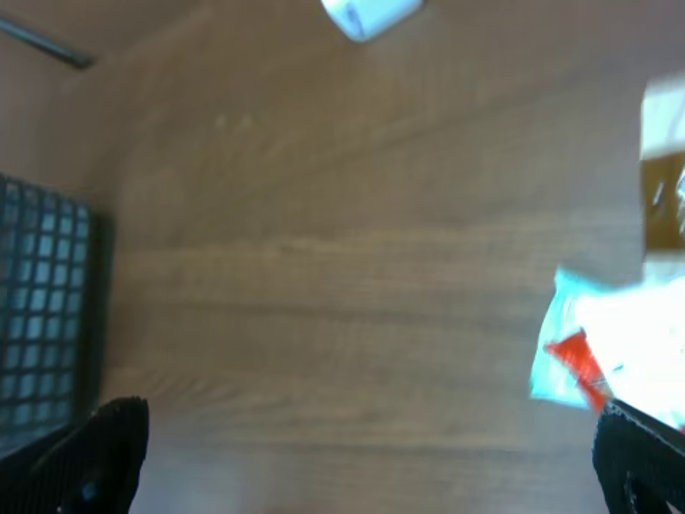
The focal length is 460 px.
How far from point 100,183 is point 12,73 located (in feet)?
1.345

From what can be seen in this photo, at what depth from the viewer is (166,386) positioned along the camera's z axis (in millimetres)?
596

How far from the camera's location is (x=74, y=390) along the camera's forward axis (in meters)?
0.666

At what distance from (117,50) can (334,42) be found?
0.546 metres

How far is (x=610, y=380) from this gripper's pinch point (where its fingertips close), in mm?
195

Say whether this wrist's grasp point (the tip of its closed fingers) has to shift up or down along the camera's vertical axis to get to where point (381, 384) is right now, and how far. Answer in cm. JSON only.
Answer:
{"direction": "down", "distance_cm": 7.8}

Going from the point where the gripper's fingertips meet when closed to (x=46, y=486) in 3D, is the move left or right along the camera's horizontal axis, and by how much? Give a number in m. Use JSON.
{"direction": "left", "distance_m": 0.048}

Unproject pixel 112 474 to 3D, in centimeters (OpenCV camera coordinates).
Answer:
(-4.2, 3.9, 8.6)

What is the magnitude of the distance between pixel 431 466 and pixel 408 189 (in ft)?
0.777

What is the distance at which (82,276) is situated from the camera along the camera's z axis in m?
0.691

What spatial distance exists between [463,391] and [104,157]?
2.407 ft

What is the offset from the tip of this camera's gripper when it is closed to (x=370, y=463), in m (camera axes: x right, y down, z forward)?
(0.019, 0.144, 0.305)

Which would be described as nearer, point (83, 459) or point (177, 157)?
point (83, 459)

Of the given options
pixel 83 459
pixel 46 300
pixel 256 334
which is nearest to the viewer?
pixel 83 459

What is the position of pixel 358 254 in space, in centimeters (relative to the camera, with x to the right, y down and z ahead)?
(1.6, -0.2, 44.6)

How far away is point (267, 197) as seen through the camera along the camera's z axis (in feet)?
1.772

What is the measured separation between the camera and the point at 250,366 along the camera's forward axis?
51.1 cm

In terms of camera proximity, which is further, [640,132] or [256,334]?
[256,334]

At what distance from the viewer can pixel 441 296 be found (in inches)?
15.19

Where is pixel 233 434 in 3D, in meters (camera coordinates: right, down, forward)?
(-0.117, 0.192, 0.508)

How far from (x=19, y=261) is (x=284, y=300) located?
0.385 m

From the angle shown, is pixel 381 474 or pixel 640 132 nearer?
pixel 640 132

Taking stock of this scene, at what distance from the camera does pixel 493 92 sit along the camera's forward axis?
0.388m

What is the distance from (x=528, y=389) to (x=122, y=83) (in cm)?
82.2

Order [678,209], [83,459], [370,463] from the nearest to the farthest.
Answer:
[83,459], [678,209], [370,463]

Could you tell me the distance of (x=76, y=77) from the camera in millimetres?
959

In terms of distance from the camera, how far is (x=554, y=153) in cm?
34.8
